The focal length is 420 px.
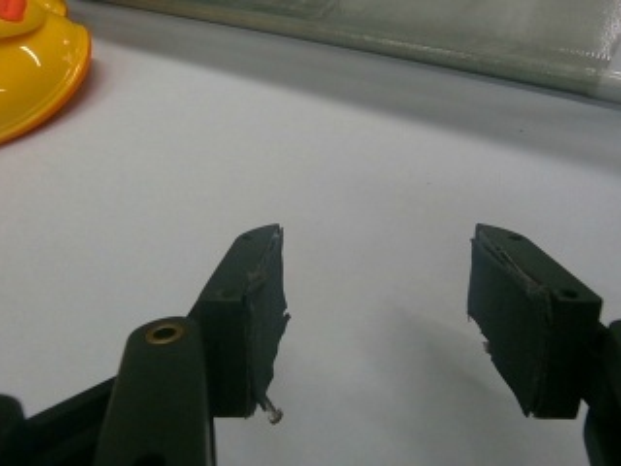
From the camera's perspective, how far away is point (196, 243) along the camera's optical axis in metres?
0.169

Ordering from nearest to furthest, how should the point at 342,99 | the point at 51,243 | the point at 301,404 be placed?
the point at 301,404
the point at 51,243
the point at 342,99

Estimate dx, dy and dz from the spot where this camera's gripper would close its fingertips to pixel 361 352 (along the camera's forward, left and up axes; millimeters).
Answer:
(17, 1, -30)

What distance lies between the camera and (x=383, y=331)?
5.19 inches

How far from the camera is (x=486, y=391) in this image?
0.115 m

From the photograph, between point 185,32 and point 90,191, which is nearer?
point 90,191

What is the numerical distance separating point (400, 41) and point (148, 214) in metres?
0.151

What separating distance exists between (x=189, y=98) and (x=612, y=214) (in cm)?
20.7

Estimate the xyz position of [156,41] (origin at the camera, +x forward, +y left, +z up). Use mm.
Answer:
(283, 100, 125)

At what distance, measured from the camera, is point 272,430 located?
0.120m

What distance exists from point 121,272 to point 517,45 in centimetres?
21.2

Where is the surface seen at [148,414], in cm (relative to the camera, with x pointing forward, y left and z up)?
(5.4, 2.0, -2.2)

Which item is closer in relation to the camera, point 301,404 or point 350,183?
point 301,404

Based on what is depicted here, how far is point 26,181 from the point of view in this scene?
8.44 inches

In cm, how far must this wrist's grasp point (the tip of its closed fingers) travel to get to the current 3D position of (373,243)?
4.2

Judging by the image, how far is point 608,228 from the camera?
137mm

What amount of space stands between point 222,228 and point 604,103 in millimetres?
171

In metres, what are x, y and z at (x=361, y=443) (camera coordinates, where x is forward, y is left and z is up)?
(0.114, -0.014, -0.057)

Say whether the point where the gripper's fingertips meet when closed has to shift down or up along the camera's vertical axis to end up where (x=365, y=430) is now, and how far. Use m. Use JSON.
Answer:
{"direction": "down", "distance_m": 0.048}

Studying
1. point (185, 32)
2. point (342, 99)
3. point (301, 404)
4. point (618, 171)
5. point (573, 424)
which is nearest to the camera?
point (573, 424)

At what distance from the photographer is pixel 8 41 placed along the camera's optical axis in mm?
246

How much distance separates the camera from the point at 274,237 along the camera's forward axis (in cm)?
9.5

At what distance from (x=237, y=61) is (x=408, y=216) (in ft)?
0.503

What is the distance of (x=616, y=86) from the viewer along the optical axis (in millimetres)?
166

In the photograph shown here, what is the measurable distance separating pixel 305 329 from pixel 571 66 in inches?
6.38

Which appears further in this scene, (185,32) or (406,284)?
(185,32)

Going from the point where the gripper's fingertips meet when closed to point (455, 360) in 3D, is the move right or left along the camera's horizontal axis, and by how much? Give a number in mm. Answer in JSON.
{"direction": "right", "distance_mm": 26}
